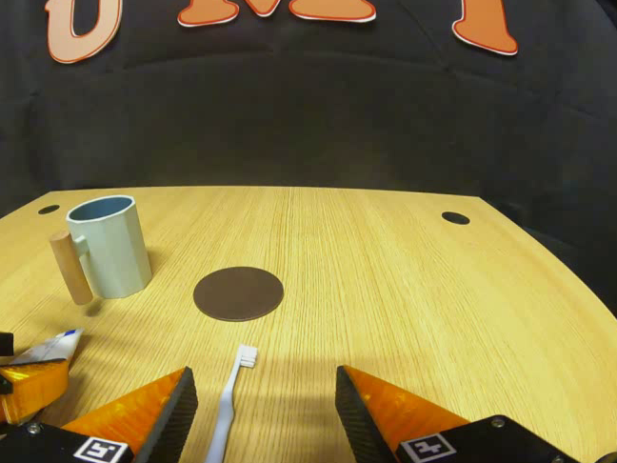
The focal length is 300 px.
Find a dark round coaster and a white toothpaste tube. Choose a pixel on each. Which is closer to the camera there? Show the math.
Dark round coaster: at (239, 291), depth ≈ 29.9 cm
White toothpaste tube: at (56, 349), depth ≈ 19.7 cm
Compare the depths: 19.7 < 29.9
Answer: white toothpaste tube
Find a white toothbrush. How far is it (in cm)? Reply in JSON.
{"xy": [247, 353], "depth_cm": 22.5}
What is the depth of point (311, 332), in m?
0.25
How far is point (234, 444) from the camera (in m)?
0.15
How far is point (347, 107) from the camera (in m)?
0.49
